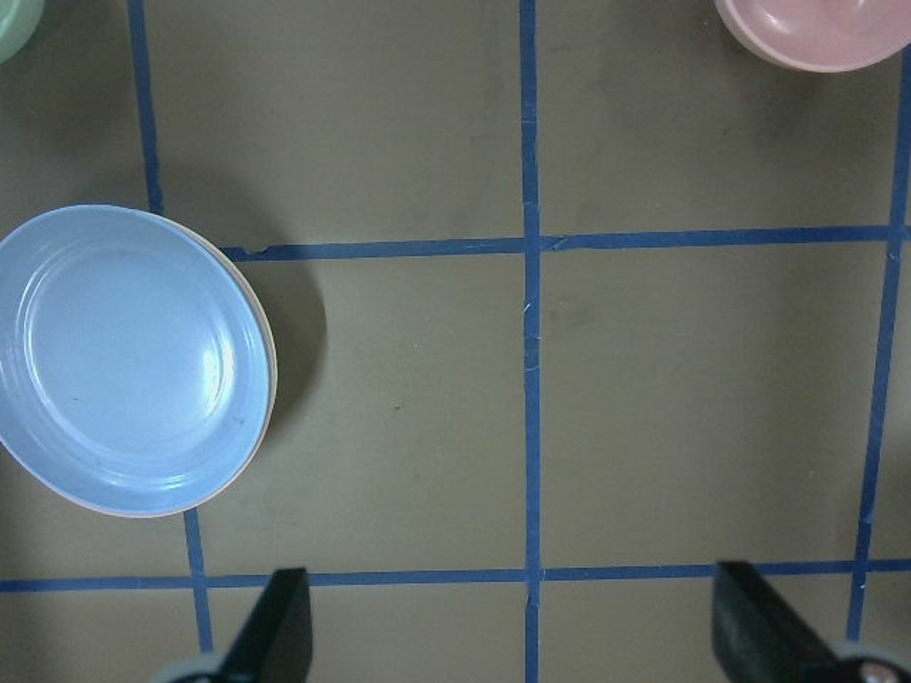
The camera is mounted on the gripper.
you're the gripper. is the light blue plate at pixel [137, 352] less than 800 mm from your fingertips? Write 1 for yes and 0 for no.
1
